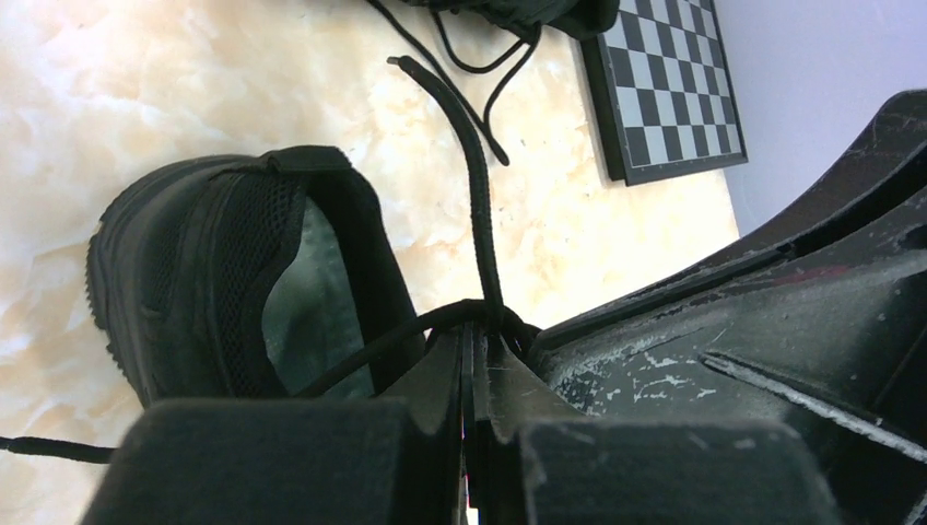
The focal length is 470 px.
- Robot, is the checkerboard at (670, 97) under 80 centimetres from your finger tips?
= yes
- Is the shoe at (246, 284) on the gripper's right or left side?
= left
